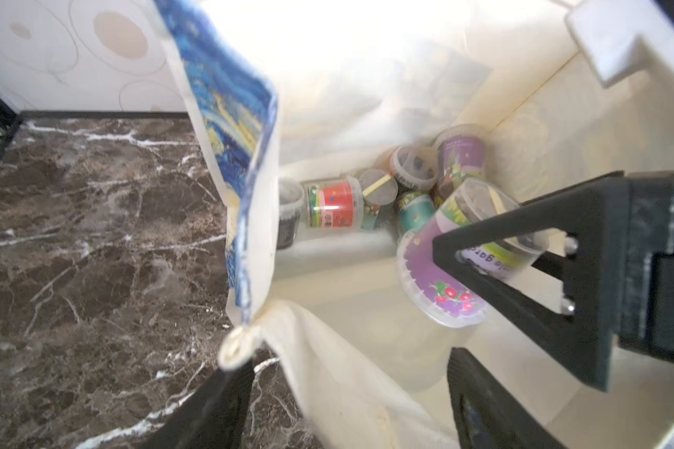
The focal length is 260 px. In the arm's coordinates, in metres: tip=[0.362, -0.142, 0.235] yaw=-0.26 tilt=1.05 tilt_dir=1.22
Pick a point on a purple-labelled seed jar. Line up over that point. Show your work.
Purple-labelled seed jar: pixel (435, 281)
Going straight down, the gripper lands at: (315, 385)
Offset right in the image ~ 0.056 m
Offset up in the image ~ 0.043 m
Image right, in the arm's axes = (cos(yaw), sin(yaw)) = (cos(-0.26), sin(-0.26)) = (0.966, -0.257)
Image up, in the arm's axes = (-sin(yaw), cos(yaw)) = (0.257, 0.966)
Move = offset right * image right + offset up * image up = 0.056 * (0.966, -0.257) + 0.043 * (0.257, 0.966) = (0.065, 0.027) m
New position = tip + move = (0.362, -0.142) + (0.065, 0.027) = (0.427, -0.115) m
Distance to move = sqrt(0.065**2 + 0.027**2) = 0.070 m
Lined up before the move (within 0.02 m)? 0.070 >= 0.02, so no
